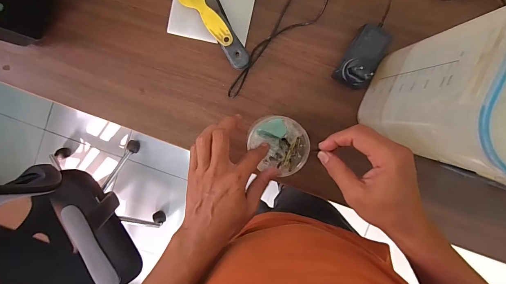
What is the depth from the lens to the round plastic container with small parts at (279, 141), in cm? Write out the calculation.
Edge pixels: (246, 146), (310, 146)
Physical span across the line of sight: about 9.9 cm
Apparent span = 310 - 246 = 64 px
Focal length: about 290 px
Distance from the camera = focal length * physical span / apparent span = 290 * 9.9 / 64 = 44.9 cm
